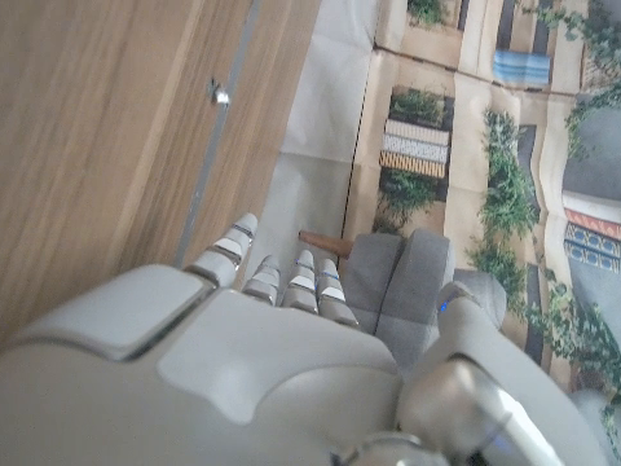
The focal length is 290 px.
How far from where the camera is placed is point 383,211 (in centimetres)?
51.9

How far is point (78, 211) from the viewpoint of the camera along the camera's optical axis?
0.16 m

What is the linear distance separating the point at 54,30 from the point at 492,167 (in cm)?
60.5

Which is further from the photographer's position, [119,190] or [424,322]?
[424,322]

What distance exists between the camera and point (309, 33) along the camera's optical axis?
1.859ft

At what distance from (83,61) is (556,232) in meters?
0.70

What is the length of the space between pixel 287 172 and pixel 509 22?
598 mm

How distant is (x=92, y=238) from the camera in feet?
0.58

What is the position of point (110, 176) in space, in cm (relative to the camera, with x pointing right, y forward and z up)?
(-10.7, 17.7, 2.8)

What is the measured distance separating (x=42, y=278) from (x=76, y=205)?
3.4 centimetres

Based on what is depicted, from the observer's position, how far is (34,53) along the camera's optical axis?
12.5cm

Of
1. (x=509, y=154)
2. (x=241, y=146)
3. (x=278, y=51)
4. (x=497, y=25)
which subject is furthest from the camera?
(x=497, y=25)

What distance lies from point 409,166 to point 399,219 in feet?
0.33

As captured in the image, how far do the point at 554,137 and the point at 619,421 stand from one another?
0.54 meters

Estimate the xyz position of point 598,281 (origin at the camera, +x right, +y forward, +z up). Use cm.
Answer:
(59.9, 51.3, -9.3)

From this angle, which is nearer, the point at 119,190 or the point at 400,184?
the point at 119,190

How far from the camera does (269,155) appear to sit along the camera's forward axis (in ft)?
1.65

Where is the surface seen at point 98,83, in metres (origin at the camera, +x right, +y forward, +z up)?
(-0.098, 0.155, 0.065)

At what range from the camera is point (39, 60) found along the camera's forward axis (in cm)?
12.8

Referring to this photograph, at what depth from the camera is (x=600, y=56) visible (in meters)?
0.55

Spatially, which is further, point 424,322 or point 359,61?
point 359,61

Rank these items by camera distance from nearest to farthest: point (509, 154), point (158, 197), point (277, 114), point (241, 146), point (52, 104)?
point (52, 104), point (158, 197), point (241, 146), point (277, 114), point (509, 154)

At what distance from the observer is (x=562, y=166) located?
1.797 feet
